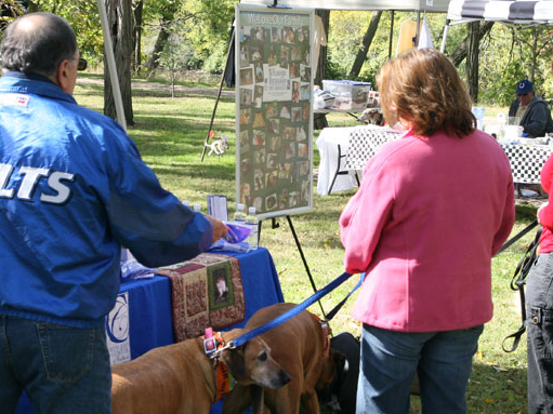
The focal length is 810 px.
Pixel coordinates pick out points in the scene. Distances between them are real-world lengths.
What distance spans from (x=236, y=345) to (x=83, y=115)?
1275mm

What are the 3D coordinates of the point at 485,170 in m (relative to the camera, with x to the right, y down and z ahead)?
(0.64, -0.11, 2.52)

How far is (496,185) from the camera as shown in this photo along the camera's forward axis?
2.56m

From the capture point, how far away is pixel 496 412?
4466 mm

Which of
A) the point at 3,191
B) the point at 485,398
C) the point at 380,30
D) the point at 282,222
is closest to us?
the point at 3,191

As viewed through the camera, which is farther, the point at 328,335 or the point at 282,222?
the point at 282,222

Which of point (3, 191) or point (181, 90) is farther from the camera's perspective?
point (181, 90)

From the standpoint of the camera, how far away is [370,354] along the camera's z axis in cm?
258

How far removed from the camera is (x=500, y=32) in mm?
37545

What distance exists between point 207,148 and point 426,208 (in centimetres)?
1123

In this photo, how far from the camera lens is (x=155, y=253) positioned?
7.35 feet

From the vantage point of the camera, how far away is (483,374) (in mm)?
4992

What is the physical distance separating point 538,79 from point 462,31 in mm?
11284

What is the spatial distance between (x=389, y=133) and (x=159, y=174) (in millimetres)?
3253

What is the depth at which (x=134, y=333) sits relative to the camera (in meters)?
3.29

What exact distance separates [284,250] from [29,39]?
5.48 metres

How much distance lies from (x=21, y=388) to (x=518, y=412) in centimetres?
312

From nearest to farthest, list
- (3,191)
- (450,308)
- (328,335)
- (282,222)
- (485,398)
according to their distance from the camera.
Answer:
(3,191) < (450,308) < (328,335) < (485,398) < (282,222)

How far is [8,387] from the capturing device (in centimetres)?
210

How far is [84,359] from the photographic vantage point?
2.07 m

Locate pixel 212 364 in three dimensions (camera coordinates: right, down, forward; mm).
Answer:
(-247, 611, 3099)

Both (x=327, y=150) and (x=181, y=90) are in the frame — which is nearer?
(x=327, y=150)

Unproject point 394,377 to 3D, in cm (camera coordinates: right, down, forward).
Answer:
(37, 54, 255)
